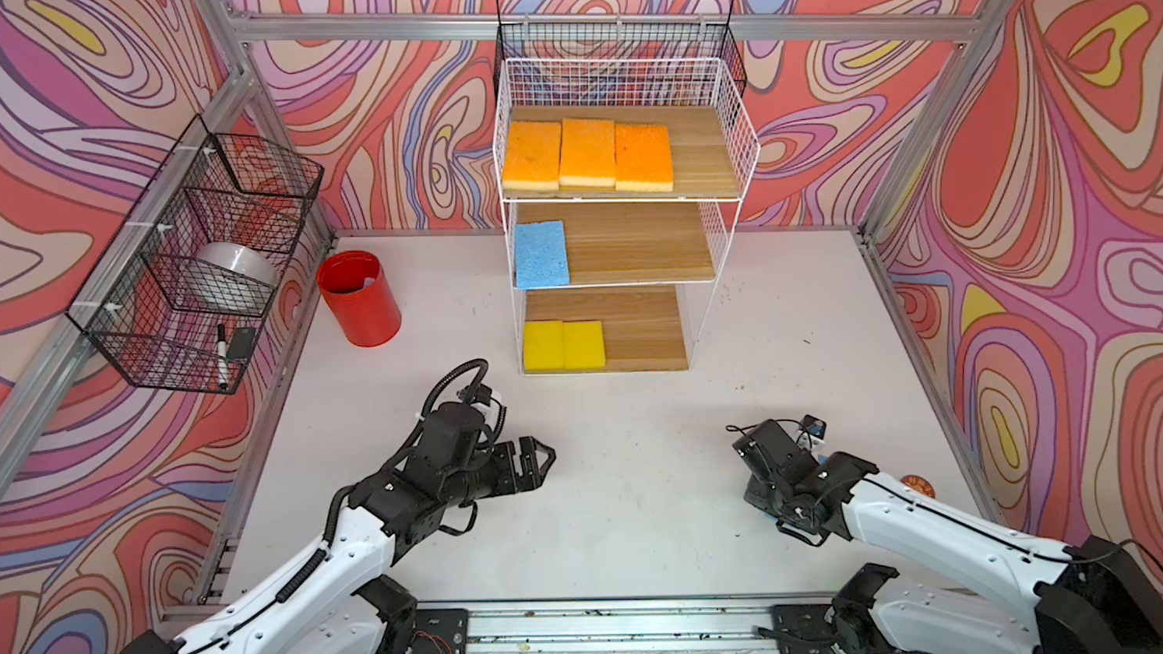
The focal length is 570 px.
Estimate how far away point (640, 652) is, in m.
0.738
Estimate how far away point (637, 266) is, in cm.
84.1
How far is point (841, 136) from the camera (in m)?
1.122
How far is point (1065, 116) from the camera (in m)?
0.788
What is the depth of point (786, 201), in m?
1.244
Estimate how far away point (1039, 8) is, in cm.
84.8
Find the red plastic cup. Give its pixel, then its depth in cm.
(368, 314), 103.2 cm
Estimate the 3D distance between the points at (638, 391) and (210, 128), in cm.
78.4
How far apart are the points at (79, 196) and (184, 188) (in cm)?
12.3
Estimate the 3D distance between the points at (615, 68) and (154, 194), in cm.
73.0
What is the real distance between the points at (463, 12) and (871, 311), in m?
0.931
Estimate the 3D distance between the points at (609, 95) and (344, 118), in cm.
49.5
